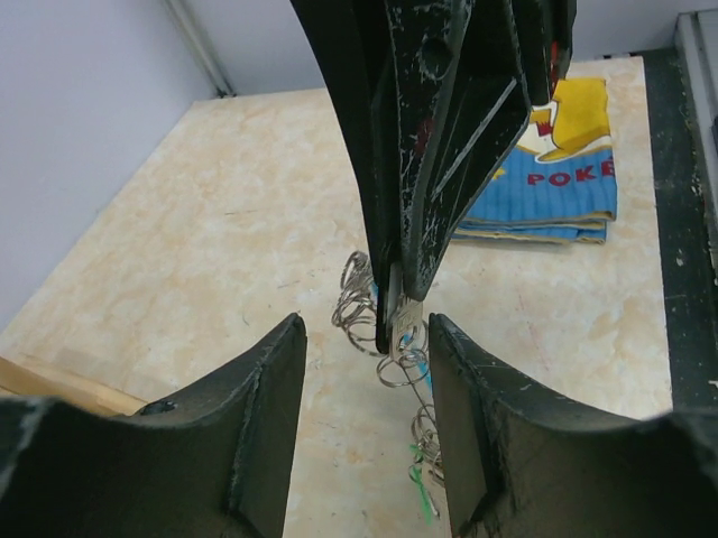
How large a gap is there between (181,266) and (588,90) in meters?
0.497

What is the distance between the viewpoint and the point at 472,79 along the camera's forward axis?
0.453 ft

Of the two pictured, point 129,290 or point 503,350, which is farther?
point 129,290

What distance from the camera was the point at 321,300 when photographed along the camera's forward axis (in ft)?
1.398

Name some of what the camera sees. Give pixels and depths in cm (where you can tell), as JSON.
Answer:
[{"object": "picture book", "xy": [561, 191], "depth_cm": 40.2}, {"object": "keyring", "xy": [355, 294]}]

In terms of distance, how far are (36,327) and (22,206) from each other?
160 millimetres

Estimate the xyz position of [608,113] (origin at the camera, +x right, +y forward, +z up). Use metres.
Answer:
(0.266, 0.473, 0.170)

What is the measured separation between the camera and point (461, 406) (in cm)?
9.5

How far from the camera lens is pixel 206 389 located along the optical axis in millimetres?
84

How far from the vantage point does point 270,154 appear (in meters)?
0.614

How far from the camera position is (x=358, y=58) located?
115 mm

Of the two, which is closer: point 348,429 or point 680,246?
point 348,429

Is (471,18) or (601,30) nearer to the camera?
(471,18)

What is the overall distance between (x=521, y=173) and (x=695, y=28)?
32.2 centimetres

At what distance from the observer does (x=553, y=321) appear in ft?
1.140

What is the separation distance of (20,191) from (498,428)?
0.678 m

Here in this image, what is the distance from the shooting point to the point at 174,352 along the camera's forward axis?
0.438 m

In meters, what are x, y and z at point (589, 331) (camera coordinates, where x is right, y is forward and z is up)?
(0.173, 0.334, -0.047)
